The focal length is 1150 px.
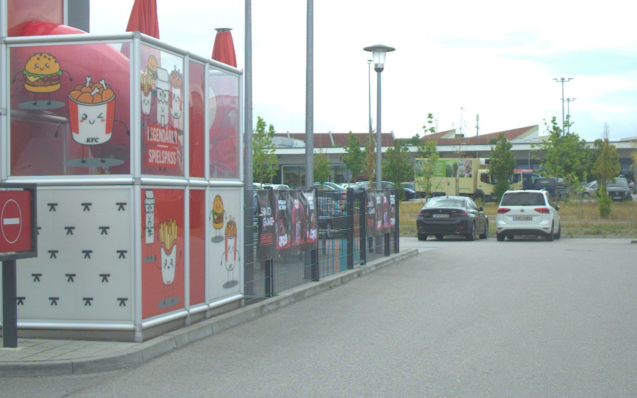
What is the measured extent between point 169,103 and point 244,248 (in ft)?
8.50

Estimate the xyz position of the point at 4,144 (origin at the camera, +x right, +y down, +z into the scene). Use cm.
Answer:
(-267, -46, 980)

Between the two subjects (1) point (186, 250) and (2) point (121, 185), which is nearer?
(2) point (121, 185)

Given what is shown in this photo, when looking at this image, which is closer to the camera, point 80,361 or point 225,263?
point 80,361

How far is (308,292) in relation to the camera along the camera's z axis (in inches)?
562

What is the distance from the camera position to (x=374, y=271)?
18.6 meters

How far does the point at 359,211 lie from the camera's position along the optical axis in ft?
59.7

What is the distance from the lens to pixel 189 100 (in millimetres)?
10502

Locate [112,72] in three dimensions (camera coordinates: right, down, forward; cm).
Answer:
(-181, -110, 1012)

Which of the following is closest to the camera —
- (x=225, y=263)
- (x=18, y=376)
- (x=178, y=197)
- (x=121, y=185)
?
(x=18, y=376)

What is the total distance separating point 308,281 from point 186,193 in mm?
4718

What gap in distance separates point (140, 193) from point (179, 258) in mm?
1092

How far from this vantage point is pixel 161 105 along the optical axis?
34.0ft

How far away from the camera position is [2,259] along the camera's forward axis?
9132 mm

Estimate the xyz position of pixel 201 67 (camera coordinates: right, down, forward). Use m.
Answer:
(-1.11, -1.24, 10.92)

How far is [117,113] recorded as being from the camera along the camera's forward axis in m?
9.58

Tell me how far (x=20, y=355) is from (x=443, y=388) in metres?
3.25

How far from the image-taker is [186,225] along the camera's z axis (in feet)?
34.3

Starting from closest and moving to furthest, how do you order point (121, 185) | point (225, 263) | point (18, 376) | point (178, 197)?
point (18, 376)
point (121, 185)
point (178, 197)
point (225, 263)

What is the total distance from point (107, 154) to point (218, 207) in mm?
1374

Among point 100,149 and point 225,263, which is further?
point 225,263

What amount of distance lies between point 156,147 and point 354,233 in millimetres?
7917

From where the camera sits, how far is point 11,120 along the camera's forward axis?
384 inches
